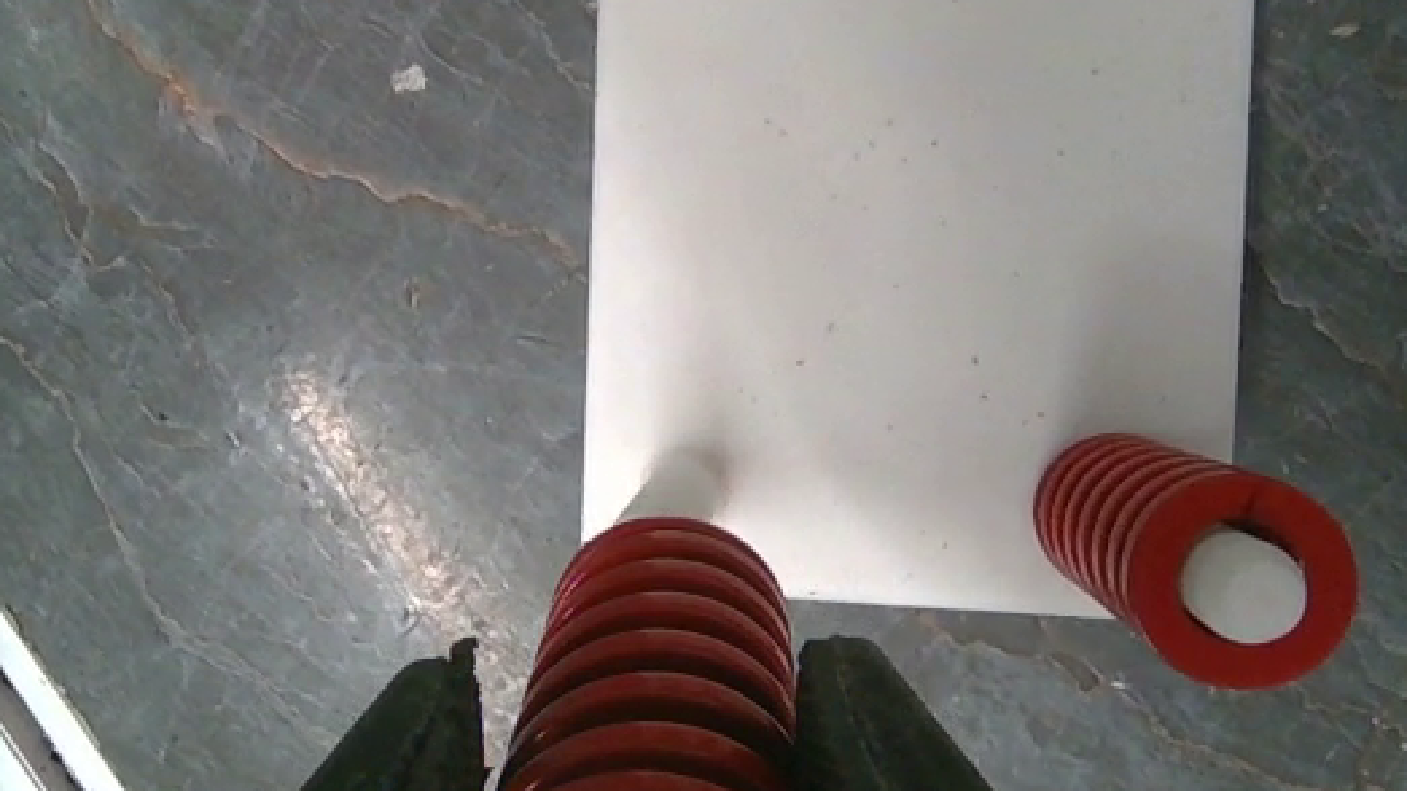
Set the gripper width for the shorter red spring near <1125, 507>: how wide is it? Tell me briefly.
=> It measures about 27 mm.
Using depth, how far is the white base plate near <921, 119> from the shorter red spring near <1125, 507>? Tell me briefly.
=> My estimate is 81 mm.
